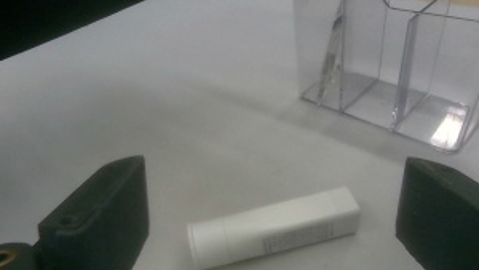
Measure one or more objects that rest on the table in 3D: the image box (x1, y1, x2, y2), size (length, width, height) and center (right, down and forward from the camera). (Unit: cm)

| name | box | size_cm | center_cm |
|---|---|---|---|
| white tube | [188, 187, 359, 270] | [8.6, 1.9, 2.5] | [1.9, 5.1, 18.1] |

